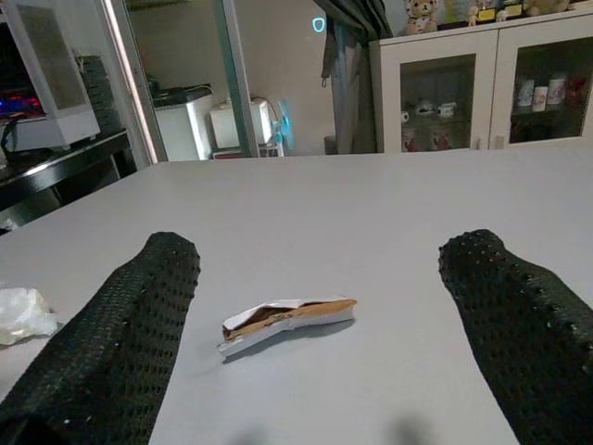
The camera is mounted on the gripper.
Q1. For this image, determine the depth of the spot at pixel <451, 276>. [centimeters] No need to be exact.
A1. About 10 centimeters.

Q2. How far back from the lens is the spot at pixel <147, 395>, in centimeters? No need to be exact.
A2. About 7 centimeters.

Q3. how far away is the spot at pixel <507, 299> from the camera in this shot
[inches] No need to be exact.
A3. About 3 inches.

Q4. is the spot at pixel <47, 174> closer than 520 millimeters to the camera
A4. No.

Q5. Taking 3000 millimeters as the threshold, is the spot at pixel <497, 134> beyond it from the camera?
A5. No.

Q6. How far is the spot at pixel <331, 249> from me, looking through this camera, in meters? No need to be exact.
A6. About 0.37 meters.

